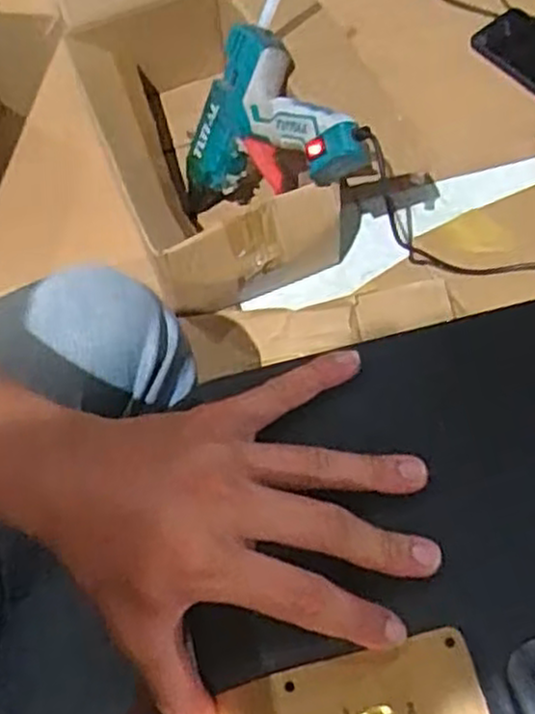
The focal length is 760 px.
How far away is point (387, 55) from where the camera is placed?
0.942m

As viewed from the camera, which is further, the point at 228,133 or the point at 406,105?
the point at 406,105

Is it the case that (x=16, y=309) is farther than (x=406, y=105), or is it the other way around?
(x=406, y=105)

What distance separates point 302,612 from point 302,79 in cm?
57.5

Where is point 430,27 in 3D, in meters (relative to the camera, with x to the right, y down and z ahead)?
(0.204, -0.413, 0.947)

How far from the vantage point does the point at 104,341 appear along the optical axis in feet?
1.540

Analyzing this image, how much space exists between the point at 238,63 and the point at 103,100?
0.543ft

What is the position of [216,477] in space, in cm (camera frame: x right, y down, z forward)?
(-2.1, 4.9, 31.3)

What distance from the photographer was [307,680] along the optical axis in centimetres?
31.9

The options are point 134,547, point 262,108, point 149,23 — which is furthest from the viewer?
point 149,23

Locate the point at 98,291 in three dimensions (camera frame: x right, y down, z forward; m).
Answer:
(-0.106, -0.041, 0.479)

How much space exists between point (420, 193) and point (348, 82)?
0.150 metres

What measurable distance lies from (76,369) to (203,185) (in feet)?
1.188

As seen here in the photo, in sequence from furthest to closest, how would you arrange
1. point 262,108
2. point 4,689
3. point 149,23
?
point 149,23, point 262,108, point 4,689

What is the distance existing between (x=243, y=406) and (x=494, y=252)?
49.8 centimetres

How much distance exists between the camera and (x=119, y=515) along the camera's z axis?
32.0 centimetres

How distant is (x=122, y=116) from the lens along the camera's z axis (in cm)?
79.7

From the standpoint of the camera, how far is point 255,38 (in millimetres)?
722

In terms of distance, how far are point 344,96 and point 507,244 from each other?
0.723 ft

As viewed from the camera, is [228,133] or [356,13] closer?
[228,133]

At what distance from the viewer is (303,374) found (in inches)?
14.15

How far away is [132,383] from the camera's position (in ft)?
1.562

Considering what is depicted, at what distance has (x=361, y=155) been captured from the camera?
64.5 centimetres
